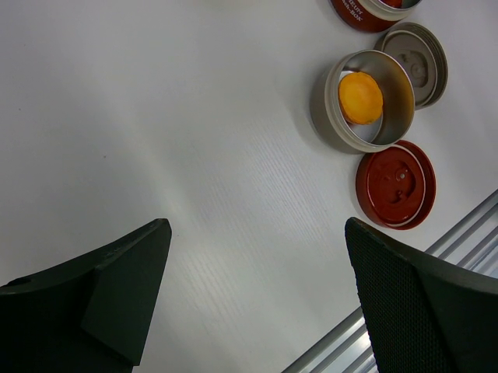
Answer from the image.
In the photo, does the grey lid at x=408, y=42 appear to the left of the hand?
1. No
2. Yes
1
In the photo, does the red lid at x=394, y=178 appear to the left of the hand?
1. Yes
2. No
2
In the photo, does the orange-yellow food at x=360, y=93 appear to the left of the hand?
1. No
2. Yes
1
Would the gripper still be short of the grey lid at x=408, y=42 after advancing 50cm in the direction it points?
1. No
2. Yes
1
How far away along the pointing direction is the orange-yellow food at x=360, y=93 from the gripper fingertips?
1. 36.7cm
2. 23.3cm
2
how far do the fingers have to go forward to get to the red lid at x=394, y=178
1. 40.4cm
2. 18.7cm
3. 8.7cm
2
